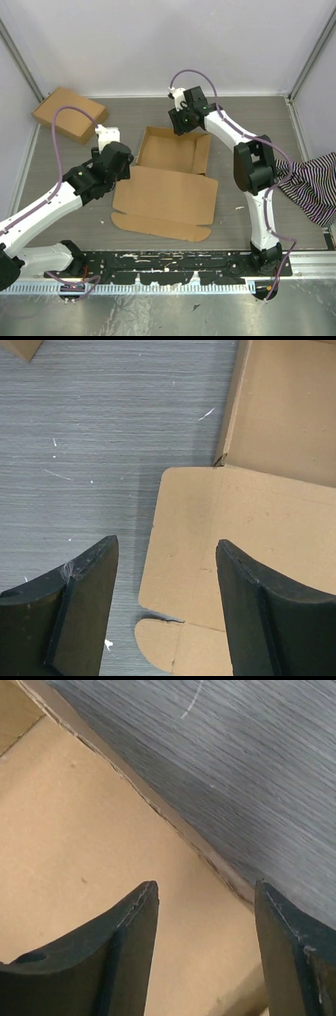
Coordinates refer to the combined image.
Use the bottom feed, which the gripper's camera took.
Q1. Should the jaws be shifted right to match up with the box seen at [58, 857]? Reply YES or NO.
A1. NO

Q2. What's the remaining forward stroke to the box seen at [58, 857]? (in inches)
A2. approximately 2.1 inches

